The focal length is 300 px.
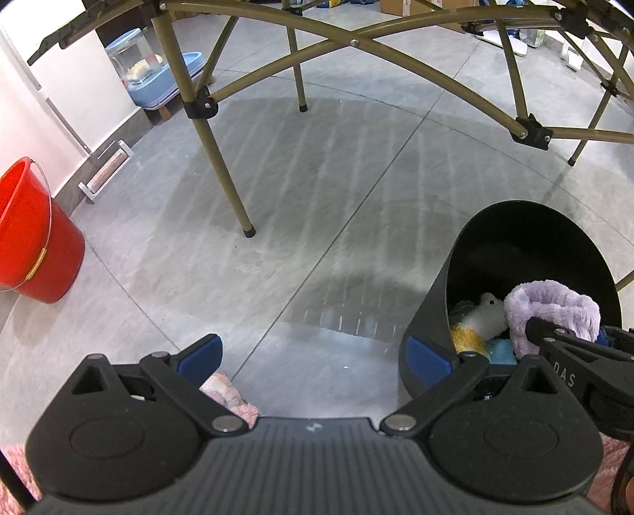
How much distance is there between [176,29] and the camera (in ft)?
5.204

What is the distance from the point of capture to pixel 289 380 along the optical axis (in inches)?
18.36

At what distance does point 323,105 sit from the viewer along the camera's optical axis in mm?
782

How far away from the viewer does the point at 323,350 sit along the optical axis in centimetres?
48.4

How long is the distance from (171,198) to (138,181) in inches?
7.05

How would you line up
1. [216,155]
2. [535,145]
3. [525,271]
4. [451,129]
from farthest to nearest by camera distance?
[451,129] → [216,155] → [525,271] → [535,145]

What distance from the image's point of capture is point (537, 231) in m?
0.269

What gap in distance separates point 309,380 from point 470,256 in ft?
1.031

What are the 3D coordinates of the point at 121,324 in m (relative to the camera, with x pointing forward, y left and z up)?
(0.538, 0.427, -0.132)

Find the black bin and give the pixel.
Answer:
[428, 301]

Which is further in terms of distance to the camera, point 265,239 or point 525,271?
point 265,239

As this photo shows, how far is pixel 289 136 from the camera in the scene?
2.387ft

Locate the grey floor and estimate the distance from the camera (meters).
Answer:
(317,198), 0.623 meters

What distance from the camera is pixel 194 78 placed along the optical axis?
0.859 meters

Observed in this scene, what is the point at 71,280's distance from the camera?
597 millimetres

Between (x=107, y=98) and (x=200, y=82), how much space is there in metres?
0.655

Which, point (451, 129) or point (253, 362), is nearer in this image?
point (253, 362)

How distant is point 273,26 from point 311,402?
1722 millimetres

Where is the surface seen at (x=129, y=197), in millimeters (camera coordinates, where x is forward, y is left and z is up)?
(706, 530, 189)
